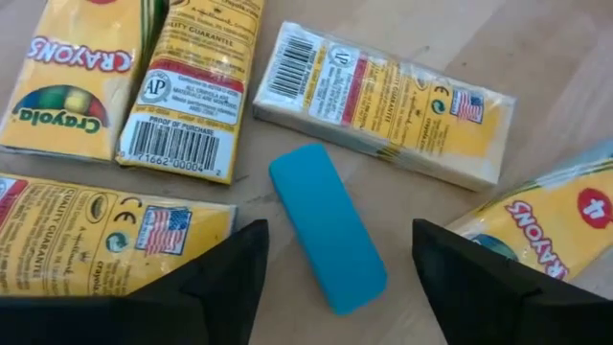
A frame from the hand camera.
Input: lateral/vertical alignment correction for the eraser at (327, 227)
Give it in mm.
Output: 5 millimetres left, 9 millimetres up
